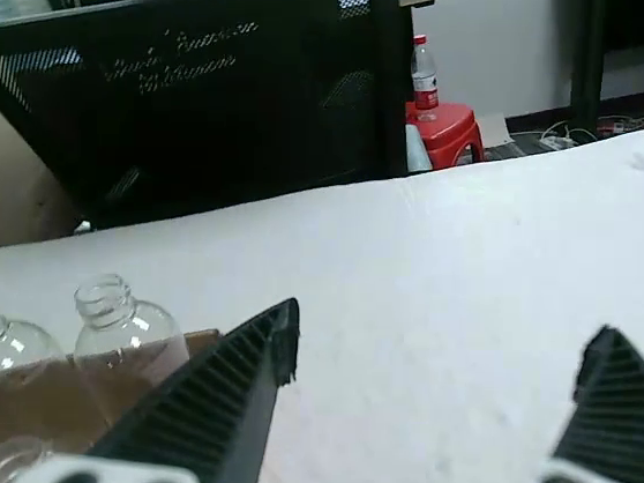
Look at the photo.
Operator: Camera distance of the black chair at [215, 90] (m)? Leave out the unit.
Robot: 0.515
Operator: Kindly provide the distance between the red stool at [446, 135] and the black chair at [215, 90]. Answer in m. Leave out the unit.
Robot: 0.902
Operator: Figure out whether the red stool at [446, 135] or the spot at pixel [476, 389] is nearer the camera.
Robot: spot at pixel [476, 389]
Operator: delta depth the spot at pixel [261, 169] vs the spot at pixel [176, 418] (m)? Leave out the unit.
Robot: 0.506
Operator: How far away from the viewer does the spot at pixel [435, 198] sit (m)? Leave out the unit.
Robot: 0.455
